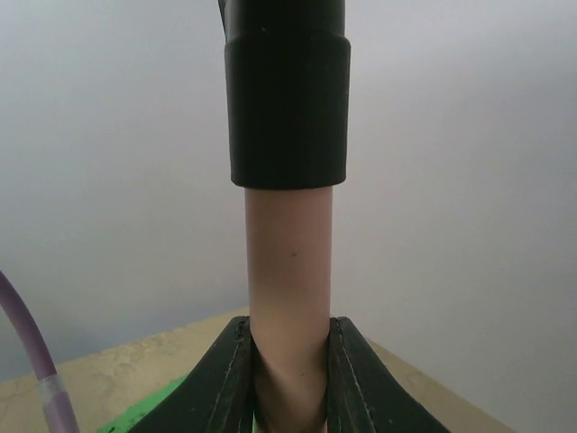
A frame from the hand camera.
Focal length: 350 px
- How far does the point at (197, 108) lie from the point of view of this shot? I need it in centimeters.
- 71.7 cm
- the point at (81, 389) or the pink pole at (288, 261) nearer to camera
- the pink pole at (288, 261)
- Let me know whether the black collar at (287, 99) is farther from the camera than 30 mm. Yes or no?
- yes
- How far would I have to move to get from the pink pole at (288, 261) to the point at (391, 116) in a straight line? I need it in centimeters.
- 57.3 cm
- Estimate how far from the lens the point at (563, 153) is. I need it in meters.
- 0.403 m
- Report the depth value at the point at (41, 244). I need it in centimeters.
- 60.6 cm
